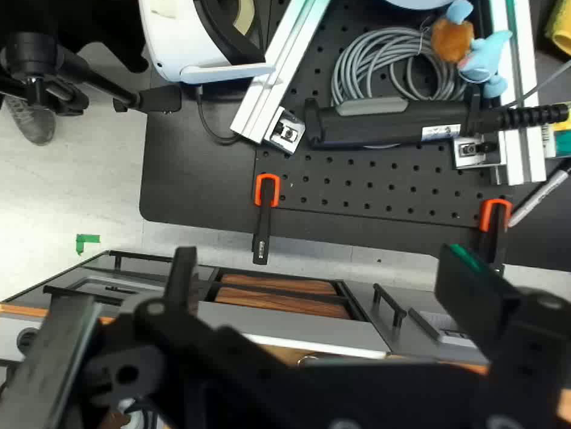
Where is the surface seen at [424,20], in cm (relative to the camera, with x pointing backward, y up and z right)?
(-53.7, 22.7, 16.1)

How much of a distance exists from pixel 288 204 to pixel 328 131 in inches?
4.18

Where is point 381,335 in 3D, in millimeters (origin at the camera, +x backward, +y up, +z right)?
(-862, -229, 181)

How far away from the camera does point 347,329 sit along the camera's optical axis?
838 mm

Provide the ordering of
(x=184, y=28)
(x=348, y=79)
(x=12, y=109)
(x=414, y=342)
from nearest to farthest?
1. (x=184, y=28)
2. (x=348, y=79)
3. (x=414, y=342)
4. (x=12, y=109)

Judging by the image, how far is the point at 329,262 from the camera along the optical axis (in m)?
1.304

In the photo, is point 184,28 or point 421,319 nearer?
point 184,28

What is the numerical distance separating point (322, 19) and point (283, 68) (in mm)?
76

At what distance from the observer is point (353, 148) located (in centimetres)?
55.8

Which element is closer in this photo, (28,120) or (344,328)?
(344,328)

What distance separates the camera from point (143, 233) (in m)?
1.269

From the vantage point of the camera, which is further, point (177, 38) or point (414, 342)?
point (414, 342)

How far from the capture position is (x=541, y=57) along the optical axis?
0.561m

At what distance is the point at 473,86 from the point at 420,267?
0.857 meters

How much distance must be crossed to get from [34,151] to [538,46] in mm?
1230

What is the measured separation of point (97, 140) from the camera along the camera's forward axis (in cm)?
123.5

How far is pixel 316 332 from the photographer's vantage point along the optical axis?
0.803 m

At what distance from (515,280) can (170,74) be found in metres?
1.164

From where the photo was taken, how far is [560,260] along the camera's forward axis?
23.24 inches

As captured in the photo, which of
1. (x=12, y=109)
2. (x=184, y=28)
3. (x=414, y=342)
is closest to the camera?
(x=184, y=28)

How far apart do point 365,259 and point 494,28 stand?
2.806 ft

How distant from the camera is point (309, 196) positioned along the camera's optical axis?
0.564 m

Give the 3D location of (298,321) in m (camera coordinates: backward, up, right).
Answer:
(-0.850, -0.203, 0.023)
